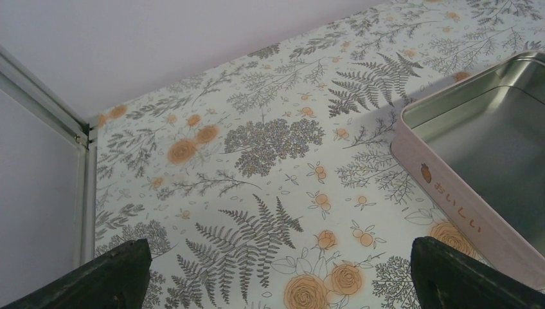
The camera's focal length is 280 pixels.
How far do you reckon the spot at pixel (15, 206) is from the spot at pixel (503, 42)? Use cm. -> 66 cm.
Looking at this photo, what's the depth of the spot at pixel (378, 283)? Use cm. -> 25 cm.
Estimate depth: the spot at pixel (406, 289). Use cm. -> 24 cm.
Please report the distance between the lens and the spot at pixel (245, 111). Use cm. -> 40 cm.
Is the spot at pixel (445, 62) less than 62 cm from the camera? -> Yes.
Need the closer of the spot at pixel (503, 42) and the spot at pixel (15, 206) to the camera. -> The spot at pixel (15, 206).
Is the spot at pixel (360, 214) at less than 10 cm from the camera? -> No.
